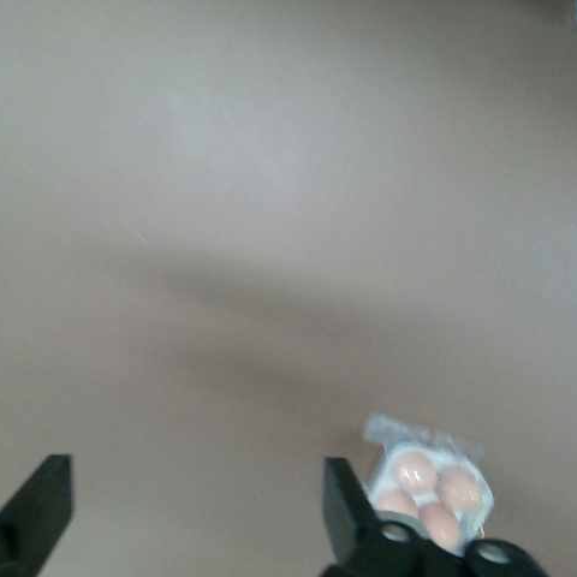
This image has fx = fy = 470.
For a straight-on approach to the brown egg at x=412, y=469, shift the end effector 20.2cm right and 14.8cm down.
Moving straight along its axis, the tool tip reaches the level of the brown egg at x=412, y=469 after 30.7cm.
